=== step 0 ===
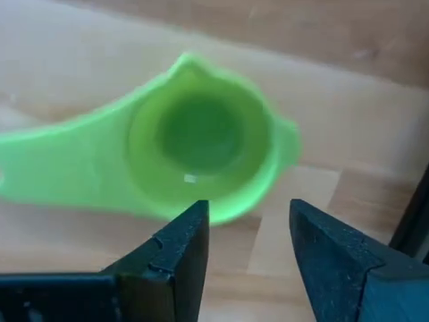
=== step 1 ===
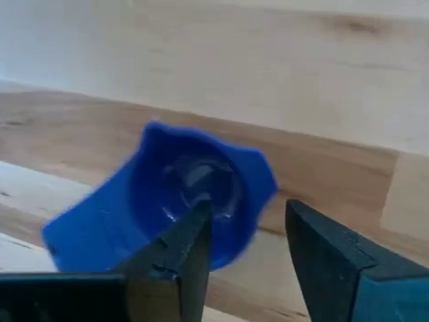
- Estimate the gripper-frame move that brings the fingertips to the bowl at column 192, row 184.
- left by 1.0 in, up by 0.2 in, forward by 0.6 in
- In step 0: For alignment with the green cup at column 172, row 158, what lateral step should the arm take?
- left by 1.5 in
